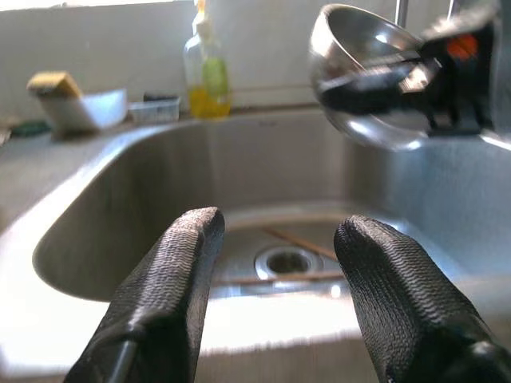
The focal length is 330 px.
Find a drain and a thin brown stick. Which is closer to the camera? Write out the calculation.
Drain: pixel (274, 262), depth ≈ 50.7 cm
Thin brown stick: pixel (279, 234), depth ≈ 55.9 cm
Compare the depths: 50.7 < 55.9
Answer: drain
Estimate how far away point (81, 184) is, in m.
0.304
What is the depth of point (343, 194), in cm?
57.4
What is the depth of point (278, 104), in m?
0.591
